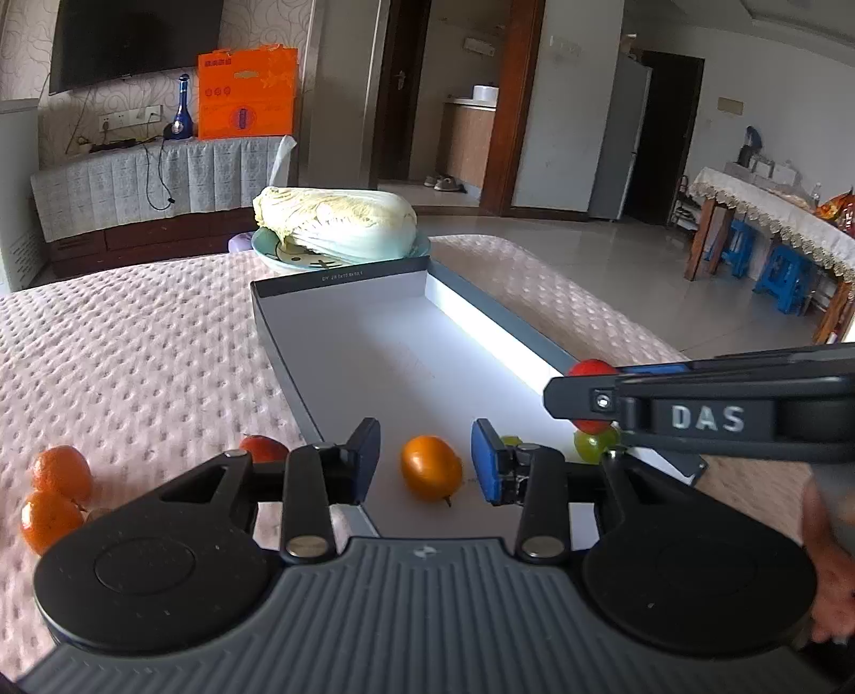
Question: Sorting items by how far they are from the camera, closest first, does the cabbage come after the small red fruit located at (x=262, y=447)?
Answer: Yes.

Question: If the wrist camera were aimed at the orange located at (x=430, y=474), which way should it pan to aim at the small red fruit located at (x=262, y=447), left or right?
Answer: Left.

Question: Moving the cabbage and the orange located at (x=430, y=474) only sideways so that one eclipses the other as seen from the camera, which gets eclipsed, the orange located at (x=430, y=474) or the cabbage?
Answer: The cabbage.

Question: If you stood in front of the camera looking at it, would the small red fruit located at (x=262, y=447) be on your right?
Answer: Yes.

